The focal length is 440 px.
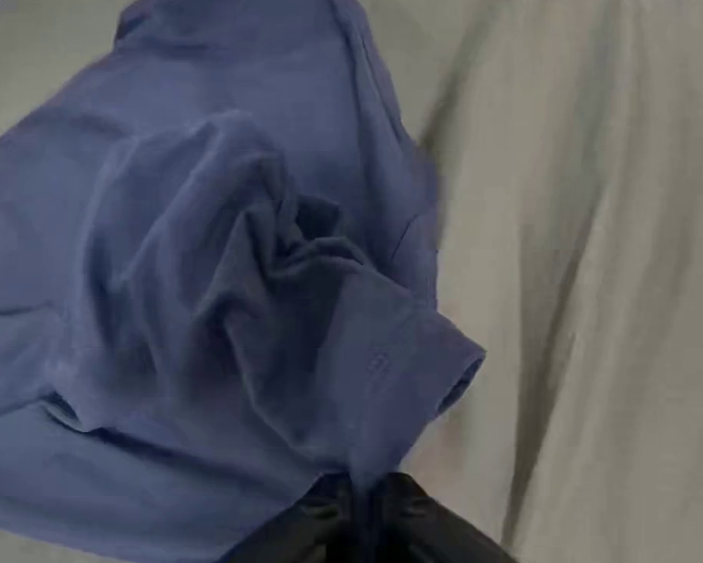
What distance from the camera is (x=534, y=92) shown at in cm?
18.1

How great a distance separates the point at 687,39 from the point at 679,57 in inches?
0.79

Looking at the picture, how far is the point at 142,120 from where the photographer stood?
20.8 cm

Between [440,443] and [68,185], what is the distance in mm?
229

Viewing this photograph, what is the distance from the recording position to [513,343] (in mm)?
150

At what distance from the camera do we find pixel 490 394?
14.7 cm

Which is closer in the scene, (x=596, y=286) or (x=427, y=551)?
(x=427, y=551)

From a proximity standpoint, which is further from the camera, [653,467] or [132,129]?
[132,129]

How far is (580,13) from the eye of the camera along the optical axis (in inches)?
7.56

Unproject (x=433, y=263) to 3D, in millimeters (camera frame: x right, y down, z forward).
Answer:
(32, -7, 168)

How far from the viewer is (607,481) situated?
4.93 inches

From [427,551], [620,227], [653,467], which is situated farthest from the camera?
[620,227]

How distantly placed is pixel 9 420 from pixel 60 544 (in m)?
0.073

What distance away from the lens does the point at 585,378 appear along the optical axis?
0.139 metres

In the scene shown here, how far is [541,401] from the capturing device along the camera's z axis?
0.464 ft

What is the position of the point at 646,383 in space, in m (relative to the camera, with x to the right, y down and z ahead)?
(0.107, 0.036, 0.133)

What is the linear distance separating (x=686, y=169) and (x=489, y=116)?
9.3 cm

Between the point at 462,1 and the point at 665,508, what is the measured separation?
268mm

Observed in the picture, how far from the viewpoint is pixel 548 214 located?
0.162 meters

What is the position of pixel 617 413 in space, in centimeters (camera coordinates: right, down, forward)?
(9.4, 4.6, 13.2)

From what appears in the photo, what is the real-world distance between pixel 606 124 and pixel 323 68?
137 mm

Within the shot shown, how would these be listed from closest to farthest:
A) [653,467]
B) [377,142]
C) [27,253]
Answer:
1. [653,467]
2. [377,142]
3. [27,253]

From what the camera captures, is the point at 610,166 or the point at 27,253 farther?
the point at 27,253
